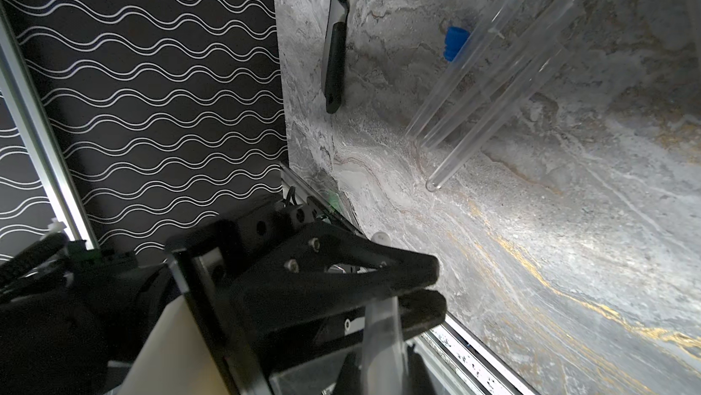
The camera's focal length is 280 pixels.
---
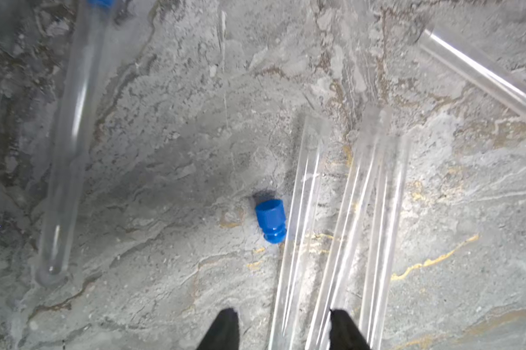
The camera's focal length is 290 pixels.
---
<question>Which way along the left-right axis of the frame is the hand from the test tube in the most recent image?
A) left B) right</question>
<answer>A</answer>
